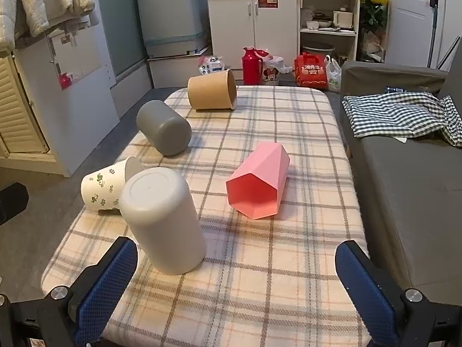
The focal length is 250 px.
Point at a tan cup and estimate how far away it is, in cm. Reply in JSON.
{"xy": [215, 90], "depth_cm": 48.7}
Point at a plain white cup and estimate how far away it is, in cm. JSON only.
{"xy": [156, 205], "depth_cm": 20.4}
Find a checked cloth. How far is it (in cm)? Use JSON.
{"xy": [265, 305], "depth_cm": 22.4}
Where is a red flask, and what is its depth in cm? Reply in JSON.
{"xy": [252, 63], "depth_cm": 164.0}
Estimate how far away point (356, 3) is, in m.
1.530
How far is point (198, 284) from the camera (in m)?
0.246
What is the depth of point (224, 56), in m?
1.952
